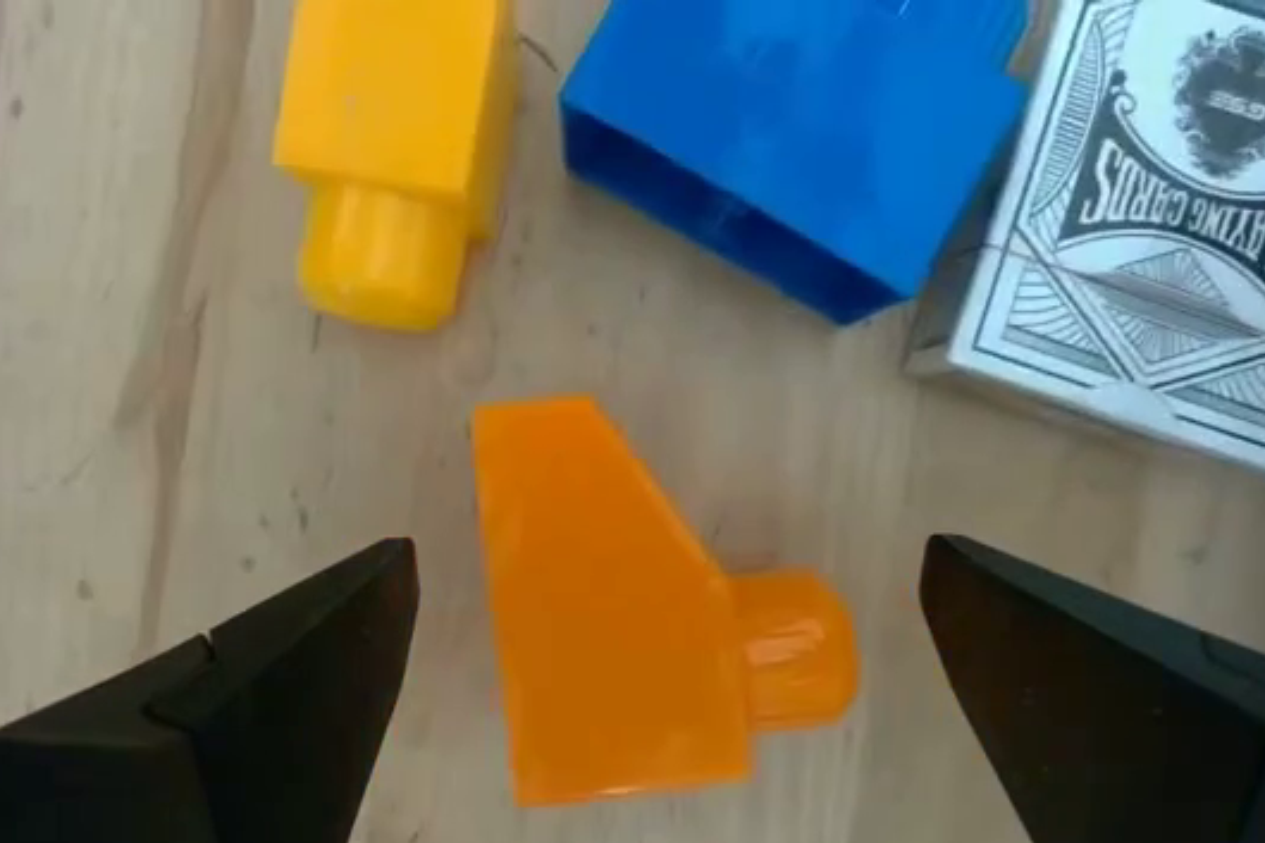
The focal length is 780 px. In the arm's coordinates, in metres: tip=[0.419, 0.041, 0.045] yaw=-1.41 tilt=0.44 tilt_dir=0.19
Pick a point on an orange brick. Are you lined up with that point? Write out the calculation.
Orange brick: pixel (602, 595)
Spot straight below the gripper: (667, 565)
Error right in the image ≈ -0.010 m
Error up in the image ≈ -0.004 m
Image right, in the arm's axes = (cos(yaw), sin(yaw)) = (cos(-1.41), sin(-1.41)) = (0.160, -0.987)
Image up, in the arm's axes = (-sin(yaw), cos(yaw)) = (0.987, 0.160)
Move = error right · image right + error up · image up = -0.010 · (0.160, -0.987) + (-0.004) · (0.987, 0.160) = (-0.006, 0.009) m
Target = tip + move = (0.419, 0.041) + (-0.006, 0.009) = (0.413, 0.050) m
Length of the move = √((-0.006)² + 0.009²) = 0.011 m
Lined up (within 0.02 m)? 0.011 < 0.02, so yes
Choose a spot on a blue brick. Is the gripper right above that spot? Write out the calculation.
Blue brick: pixel (795, 120)
Spot straight below the gripper: (667, 565)
Error right in the image ≈ 0.020 m
Error up in the image ≈ 0.068 m
Image right, in the arm's axes = (cos(yaw), sin(yaw)) = (cos(-1.41), sin(-1.41)) = (0.160, -0.987)
Image up, in the arm's axes = (-sin(yaw), cos(yaw)) = (0.987, 0.160)
Move = error right · image right + error up · image up = 0.020 · (0.160, -0.987) + 0.068 · (0.987, 0.160) = (0.070, -0.009) m
Target = tip + move = (0.419, 0.041) + (0.070, -0.009) = (0.489, 0.032) m
Length of the move = √(0.070² + (-0.009)²) = 0.071 m
Lined up (within 0.02 m)? 0.071 ≥ 0.02, so no
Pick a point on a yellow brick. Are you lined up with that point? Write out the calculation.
Yellow brick: pixel (399, 144)
Spot straight below the gripper: (667, 565)
Error right in the image ≈ -0.040 m
Error up in the image ≈ 0.063 m
Image right, in the arm's axes = (cos(yaw), sin(yaw)) = (cos(-1.41), sin(-1.41)) = (0.160, -0.987)
Image up, in the arm's axes = (-sin(yaw), cos(yaw)) = (0.987, 0.160)
Move = error right · image right + error up · image up = -0.040 · (0.160, -0.987) + 0.063 · (0.987, 0.160) = (0.056, 0.050) m
Target = tip + move = (0.419, 0.041) + (0.056, 0.050) = (0.475, 0.091) m
Length of the move = √(0.056² + 0.050²) = 0.075 m
Lined up (within 0.02 m)? 0.075 ≥ 0.02, so no
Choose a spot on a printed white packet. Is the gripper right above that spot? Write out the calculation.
Printed white packet: pixel (1175, 204)
Spot straight below the gripper: (667, 565)
Error right in the image ≈ 0.088 m
Error up in the image ≈ 0.060 m
Image right, in the arm's axes = (cos(yaw), sin(yaw)) = (cos(-1.41), sin(-1.41)) = (0.160, -0.987)
Image up, in the arm's axes = (-sin(yaw), cos(yaw)) = (0.987, 0.160)
Move = error right · image right + error up · image up = 0.088 · (0.160, -0.987) + 0.060 · (0.987, 0.160) = (0.073, -0.077) m
Target = tip + move = (0.419, 0.041) + (0.073, -0.077) = (0.492, -0.036) m
Length of the move = √(0.073² + (-0.077)²) = 0.106 m
Lined up (within 0.02 m)? 0.106 ≥ 0.02, so no
